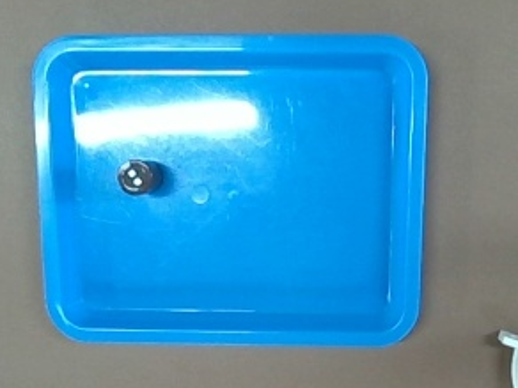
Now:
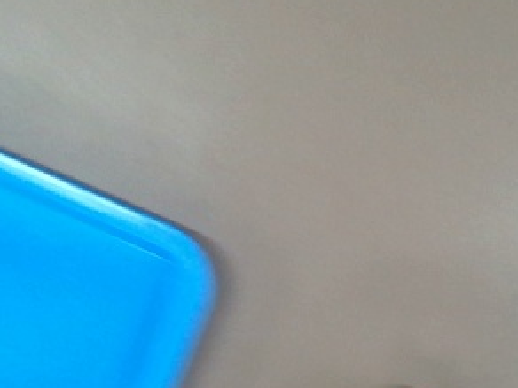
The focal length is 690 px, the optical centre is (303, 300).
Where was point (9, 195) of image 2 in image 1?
[259, 69]
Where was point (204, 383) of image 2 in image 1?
[440, 145]
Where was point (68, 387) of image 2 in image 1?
[347, 188]
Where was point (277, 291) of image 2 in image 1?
[467, 57]
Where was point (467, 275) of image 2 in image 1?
out of view
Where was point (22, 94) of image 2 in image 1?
out of view
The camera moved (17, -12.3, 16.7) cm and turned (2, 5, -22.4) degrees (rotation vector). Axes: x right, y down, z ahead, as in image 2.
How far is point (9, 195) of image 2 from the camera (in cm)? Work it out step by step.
Match in image 1: (259, 69)
Lens distortion: small
With the camera's turn undone = (259, 69) rotated by (-2, -5, 22.4) degrees = (287, 83)
Disparity in x = 287 - 9 = 278 px
Pixels from centre = 287 - 303 = -16 px
Depth = (focal length × move right - pixels from centre × move ahead) / disparity = (690 × 17 - (-16) × 16.7) / 278 = (11730 - (-267.2)) / 278 = 11997.2 / 278 = 43.2 cm
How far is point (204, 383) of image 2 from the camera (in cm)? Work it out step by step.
Match in image 1: (440, 145)
Lens distortion: small
With the camera's turn undone = (440, 145) rotated by (-2, -5, 22.4) degrees = (422, 223)
Disparity in x = 422 - 204 = 218 px
Pixels from centre = 422 - 303 = 119 px
Depth = (focal length × move right - pixels from centre × move ahead) / disparity = (690 × 17 - 119 × 16.7) / 218 = (11730 - 1987.3) / 218 = 9742.7 / 218 = 44.7 cm
